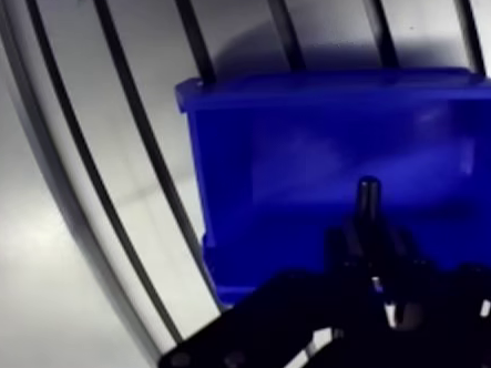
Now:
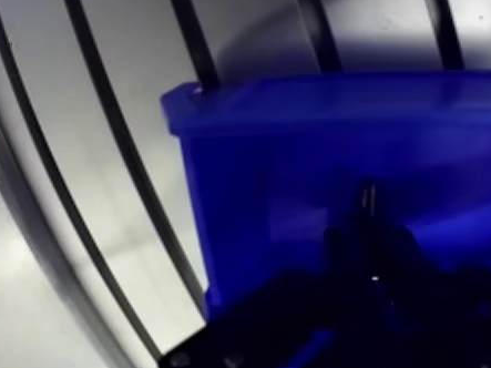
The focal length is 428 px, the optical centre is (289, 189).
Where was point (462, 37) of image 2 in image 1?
[397, 44]
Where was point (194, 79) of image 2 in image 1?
[197, 75]
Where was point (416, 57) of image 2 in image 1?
[362, 61]
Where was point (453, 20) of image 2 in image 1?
[390, 31]
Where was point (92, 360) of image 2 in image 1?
[103, 311]
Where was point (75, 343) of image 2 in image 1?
[90, 295]
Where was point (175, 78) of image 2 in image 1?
[183, 73]
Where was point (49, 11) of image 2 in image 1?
[85, 21]
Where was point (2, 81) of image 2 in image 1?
[43, 75]
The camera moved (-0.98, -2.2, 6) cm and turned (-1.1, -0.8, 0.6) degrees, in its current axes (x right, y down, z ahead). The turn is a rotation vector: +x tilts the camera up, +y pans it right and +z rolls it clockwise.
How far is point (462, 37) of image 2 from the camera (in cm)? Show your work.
Same point in image 1: (397, 44)
Lens distortion: too large to triangulate
Depth ≈ 15.6 cm
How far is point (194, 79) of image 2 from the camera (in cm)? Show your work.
Same point in image 1: (197, 75)
Lens distortion: too large to triangulate
Depth ≈ 17.5 cm
